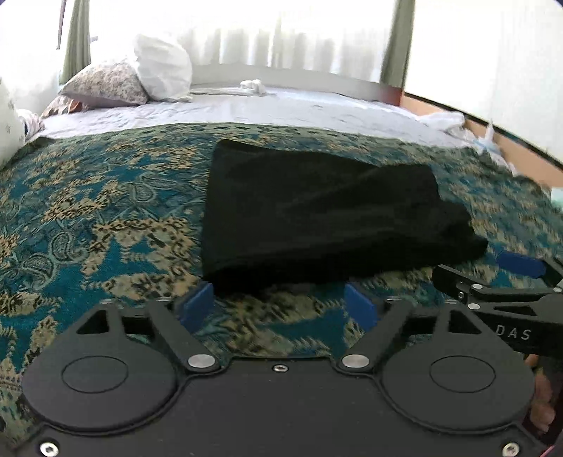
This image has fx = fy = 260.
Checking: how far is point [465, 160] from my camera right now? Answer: 64.2 centimeters
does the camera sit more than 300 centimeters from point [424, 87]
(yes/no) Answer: no
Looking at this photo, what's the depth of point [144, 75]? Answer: 82.2 centimeters
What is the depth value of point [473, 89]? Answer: 96.1 centimeters
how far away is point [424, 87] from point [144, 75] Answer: 157.2 centimeters
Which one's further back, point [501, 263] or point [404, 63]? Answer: point [404, 63]
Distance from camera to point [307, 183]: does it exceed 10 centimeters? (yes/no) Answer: yes
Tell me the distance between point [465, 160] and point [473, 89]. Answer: 73.9 centimeters
